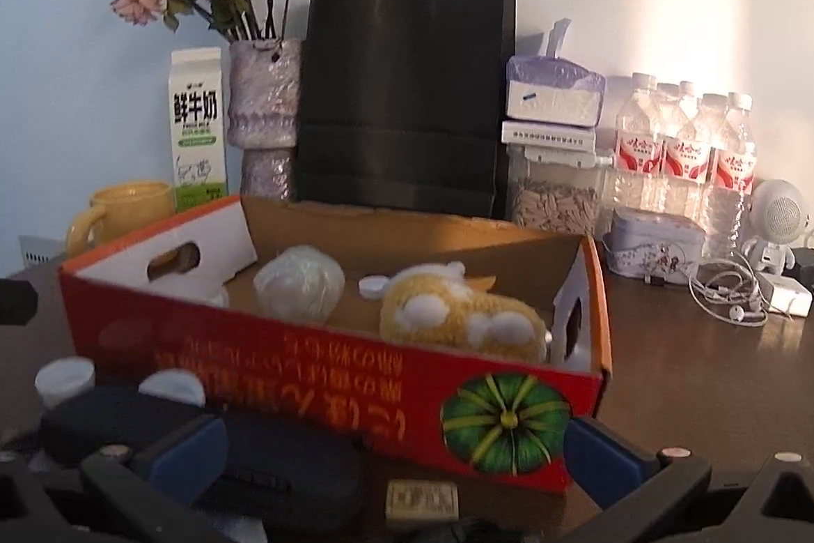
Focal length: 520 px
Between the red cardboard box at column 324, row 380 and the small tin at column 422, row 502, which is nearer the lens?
small tin
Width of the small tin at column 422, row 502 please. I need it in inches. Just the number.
1.3
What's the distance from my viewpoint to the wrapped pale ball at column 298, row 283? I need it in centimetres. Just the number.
34.7
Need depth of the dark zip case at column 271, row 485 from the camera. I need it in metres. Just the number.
0.176
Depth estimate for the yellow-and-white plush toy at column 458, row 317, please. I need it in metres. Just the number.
0.301
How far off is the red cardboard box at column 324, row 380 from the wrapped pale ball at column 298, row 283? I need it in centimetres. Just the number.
11.9
